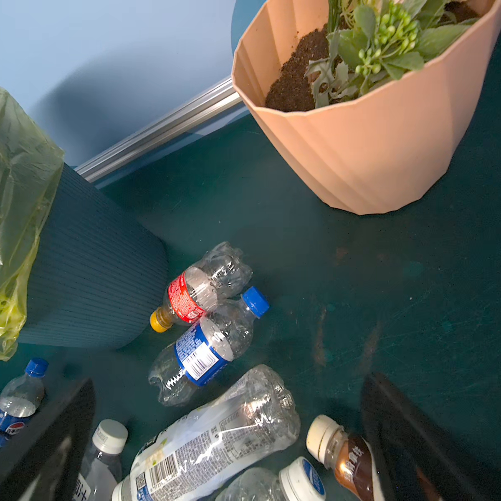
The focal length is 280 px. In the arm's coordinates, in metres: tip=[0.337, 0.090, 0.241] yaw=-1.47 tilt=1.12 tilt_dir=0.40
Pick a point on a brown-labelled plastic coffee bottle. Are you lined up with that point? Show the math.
Brown-labelled plastic coffee bottle: pixel (342, 451)
Going straight down, the gripper lands at: (344, 409)
Error right in the picture ~ -0.002 m
Error up in the picture ~ -0.028 m
Picture right, in the arm's axes = (cos(yaw), sin(yaw)) = (cos(-1.47), sin(-1.47)) = (0.101, -0.995)
Picture up, in the arm's axes = (-sin(yaw), cos(yaw)) = (0.995, 0.101)
Move = error right * picture right + error up * picture up = -0.002 * (0.101, -0.995) + (-0.028) * (0.995, 0.101) = (-0.028, -0.001) m
New position = tip + move = (0.337, 0.090) + (-0.028, -0.001) = (0.309, 0.089) m
Distance to move = sqrt((-0.028)**2 + (-0.001)**2) = 0.028 m
Lined up (within 0.02 m)? 0.028 >= 0.02, so no
